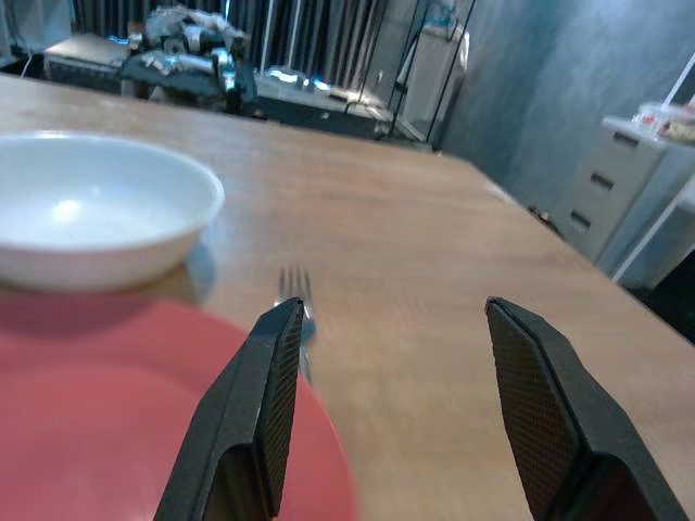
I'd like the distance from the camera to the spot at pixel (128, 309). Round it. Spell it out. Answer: twenty-two centimetres
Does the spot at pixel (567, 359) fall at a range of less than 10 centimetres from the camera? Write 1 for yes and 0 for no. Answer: 1
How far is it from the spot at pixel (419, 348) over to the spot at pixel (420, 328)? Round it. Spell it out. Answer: two centimetres
